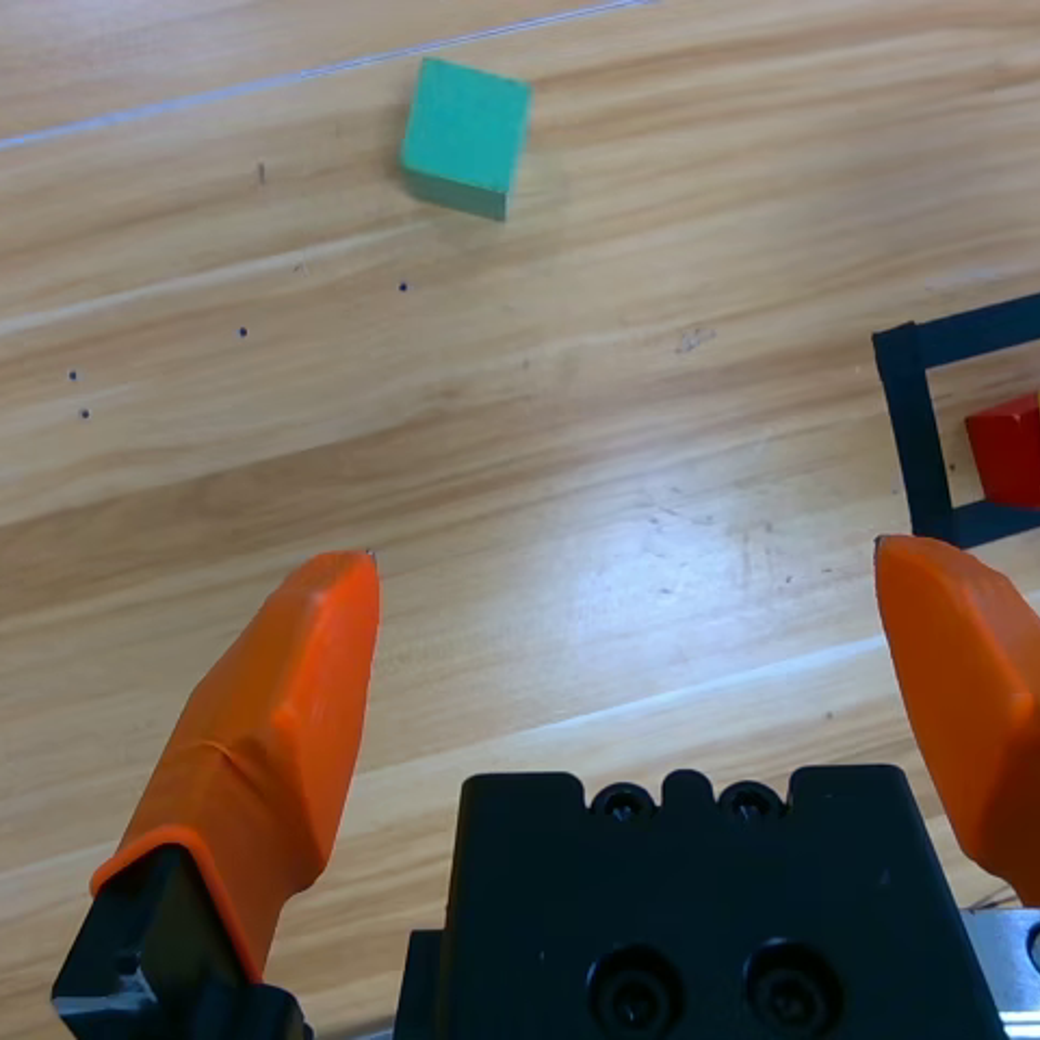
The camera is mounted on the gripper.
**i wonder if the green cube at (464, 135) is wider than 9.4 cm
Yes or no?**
No.

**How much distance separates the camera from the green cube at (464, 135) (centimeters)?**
30.5 cm.

